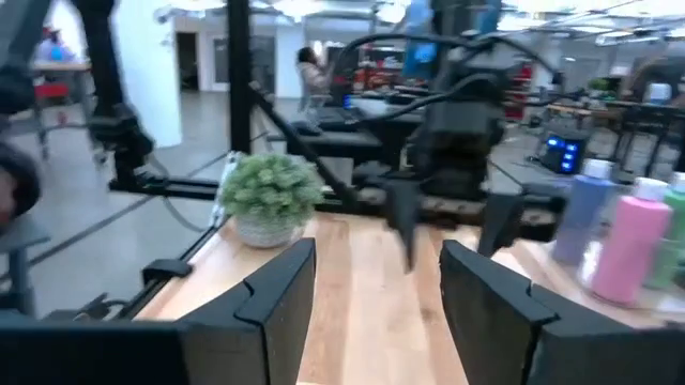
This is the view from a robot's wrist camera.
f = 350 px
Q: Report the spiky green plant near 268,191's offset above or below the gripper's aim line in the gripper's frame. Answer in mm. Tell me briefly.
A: Move the gripper 112 mm down.
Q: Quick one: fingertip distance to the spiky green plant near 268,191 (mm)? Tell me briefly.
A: About 392 mm straight-line.
